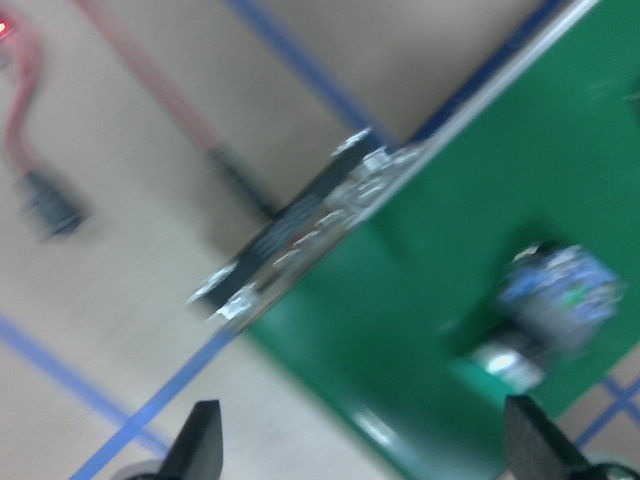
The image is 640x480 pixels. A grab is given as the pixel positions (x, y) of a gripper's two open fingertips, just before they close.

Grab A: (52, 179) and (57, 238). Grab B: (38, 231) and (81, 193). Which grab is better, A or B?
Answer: B

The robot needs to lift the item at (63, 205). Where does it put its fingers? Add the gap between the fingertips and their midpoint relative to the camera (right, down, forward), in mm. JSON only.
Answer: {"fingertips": [[25, 226], [75, 180]], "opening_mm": 38, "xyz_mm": [-152, -22, 259]}

